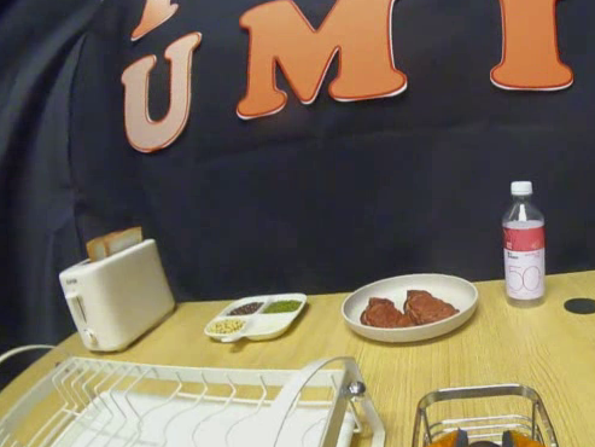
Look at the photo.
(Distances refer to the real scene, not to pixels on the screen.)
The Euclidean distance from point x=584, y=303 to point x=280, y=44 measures 78 cm.
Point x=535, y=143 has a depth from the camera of 59 cm.
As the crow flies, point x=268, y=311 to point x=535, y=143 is 56 cm.
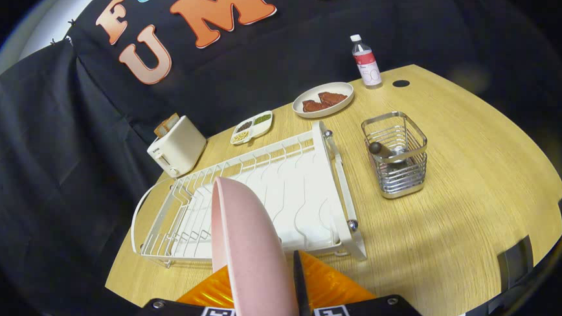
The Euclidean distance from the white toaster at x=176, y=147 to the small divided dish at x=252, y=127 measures 26 cm.
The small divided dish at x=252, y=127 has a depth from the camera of 69 cm.
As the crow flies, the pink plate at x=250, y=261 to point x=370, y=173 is 30 cm.
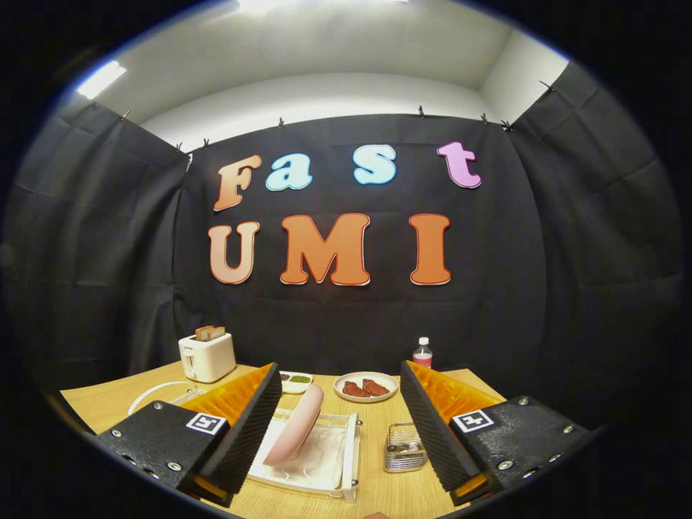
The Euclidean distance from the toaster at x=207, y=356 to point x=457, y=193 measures 113 cm.
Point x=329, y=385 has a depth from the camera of 65 cm.
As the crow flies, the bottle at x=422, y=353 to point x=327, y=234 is 60 cm.
